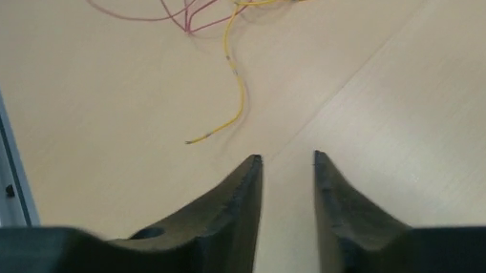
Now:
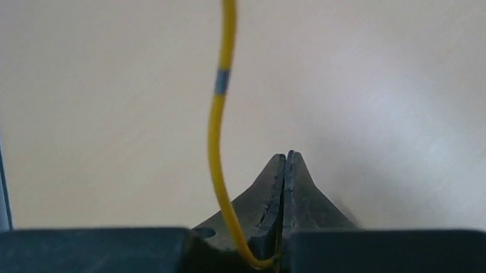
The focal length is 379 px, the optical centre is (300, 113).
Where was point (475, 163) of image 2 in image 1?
[398, 22]
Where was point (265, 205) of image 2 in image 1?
on the gripper
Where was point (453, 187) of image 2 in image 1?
[384, 41]
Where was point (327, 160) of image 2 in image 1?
[290, 48]
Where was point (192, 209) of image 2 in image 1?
[183, 110]
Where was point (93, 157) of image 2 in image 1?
[90, 98]
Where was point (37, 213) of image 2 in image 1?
[40, 153]
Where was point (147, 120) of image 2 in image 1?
[137, 58]
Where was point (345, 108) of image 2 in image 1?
[300, 11]
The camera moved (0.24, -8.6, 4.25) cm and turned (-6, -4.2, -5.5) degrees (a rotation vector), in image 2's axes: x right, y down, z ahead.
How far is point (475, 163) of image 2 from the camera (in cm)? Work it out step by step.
Same point in image 1: (398, 22)
Lens distortion: small
Without the rotation = (398, 22) rotated by (6, 4.2, 5.5) degrees = (443, -12)
Disparity in y = -12 − 163 = -175 px
Pixels from centre = -12 − 113 = -125 px
Depth = (focal length × move down − pixels from centre × move ahead) / disparity = (379 × (-8.6) − (-125) × 4.25) / (-175) = (-3259.4 − (-531.25)) / (-175) = -2728.15 / (-175) = 15.6 cm
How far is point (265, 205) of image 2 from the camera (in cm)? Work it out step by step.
Same point in image 1: it moves with the camera, so can't triangulate
Estimated depth ≈ 9.1 cm
